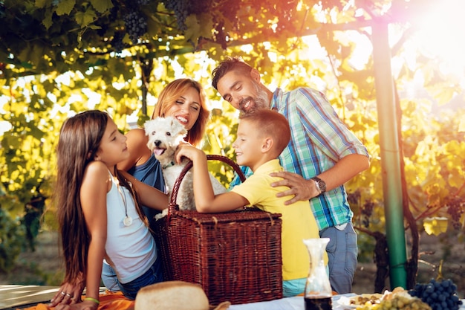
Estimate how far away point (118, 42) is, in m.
4.21
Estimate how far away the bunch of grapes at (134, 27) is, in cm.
376.4
